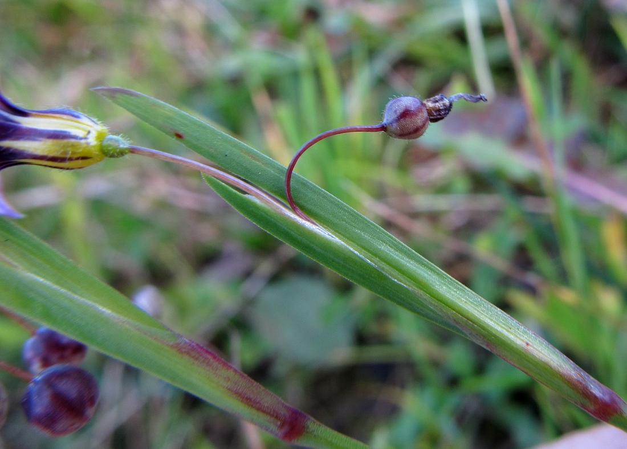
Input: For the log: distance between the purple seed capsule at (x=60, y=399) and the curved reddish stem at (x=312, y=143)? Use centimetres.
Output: About 2.4 cm apart.
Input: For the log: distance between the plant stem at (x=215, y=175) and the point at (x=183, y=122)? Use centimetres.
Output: About 0.4 cm apart.
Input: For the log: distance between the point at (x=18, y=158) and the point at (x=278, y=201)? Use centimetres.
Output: About 1.8 cm apart.
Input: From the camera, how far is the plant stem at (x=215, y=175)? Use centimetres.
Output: Estimated at 4.5 cm.
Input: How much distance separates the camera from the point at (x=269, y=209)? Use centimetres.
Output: That's 4.6 cm.
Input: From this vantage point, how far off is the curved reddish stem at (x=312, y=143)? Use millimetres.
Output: I'd say 45 mm.
